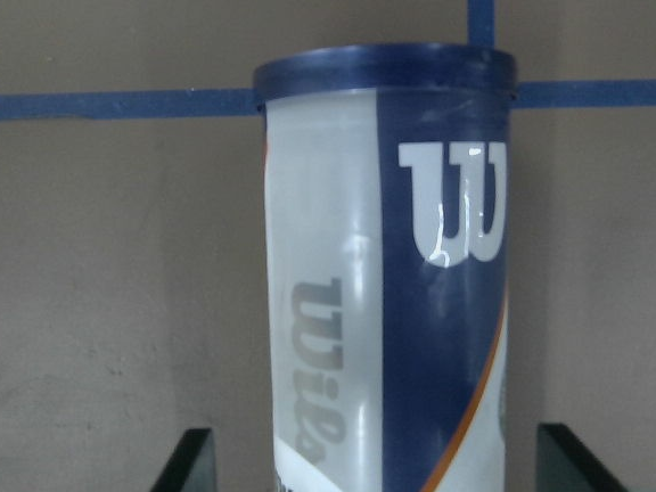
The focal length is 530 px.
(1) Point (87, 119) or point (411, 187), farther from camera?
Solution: The more distant is point (87, 119).
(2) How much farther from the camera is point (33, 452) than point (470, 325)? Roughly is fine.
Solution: Around 8 centimeters deeper.
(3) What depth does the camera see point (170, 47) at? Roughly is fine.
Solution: Roughly 19 centimeters from the viewpoint.
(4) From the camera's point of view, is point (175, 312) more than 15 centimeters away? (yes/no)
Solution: Yes.
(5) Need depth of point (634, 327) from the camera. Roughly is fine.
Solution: Estimated at 21 centimeters.
